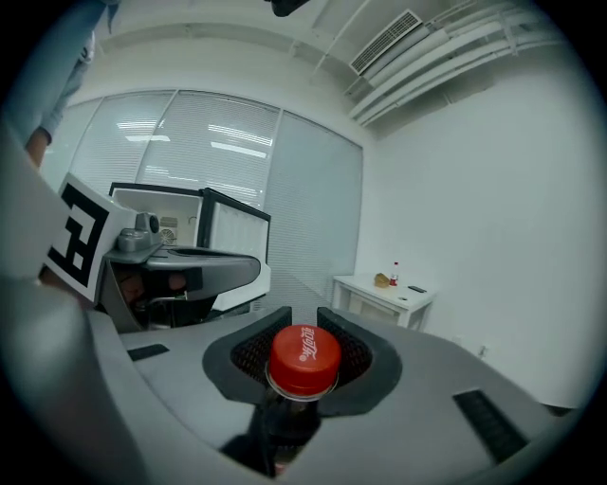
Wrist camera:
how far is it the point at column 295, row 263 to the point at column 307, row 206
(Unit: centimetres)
Best guess: 53cm.
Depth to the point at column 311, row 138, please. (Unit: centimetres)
I'd estimate 130cm.
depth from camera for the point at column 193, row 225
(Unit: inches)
About 22in from the camera.
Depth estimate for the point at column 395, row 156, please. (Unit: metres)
Roughly 1.45m.
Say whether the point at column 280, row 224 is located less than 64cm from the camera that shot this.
nope
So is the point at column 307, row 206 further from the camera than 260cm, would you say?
nope
